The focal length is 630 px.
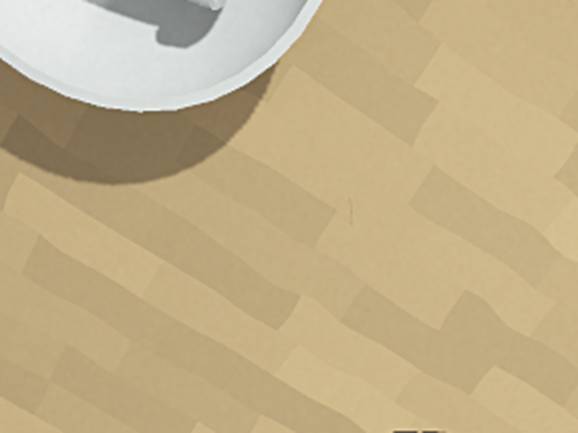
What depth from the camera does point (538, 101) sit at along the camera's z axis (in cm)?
18.8

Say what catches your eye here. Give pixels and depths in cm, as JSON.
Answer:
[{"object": "bowl", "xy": [107, 3], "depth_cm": 20.8}]

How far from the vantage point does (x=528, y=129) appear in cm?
19.0

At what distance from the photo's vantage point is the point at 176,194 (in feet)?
0.71

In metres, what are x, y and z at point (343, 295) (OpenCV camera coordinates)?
(0.018, 0.026, 0.210)

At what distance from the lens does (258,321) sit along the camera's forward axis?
218 millimetres

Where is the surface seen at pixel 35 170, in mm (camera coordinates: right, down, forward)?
(-77, -12, 225)

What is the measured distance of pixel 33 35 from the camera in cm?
20.1

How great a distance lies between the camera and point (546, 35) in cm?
18.6

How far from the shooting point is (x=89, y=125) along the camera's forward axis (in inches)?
8.64

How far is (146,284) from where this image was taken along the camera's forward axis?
0.734ft
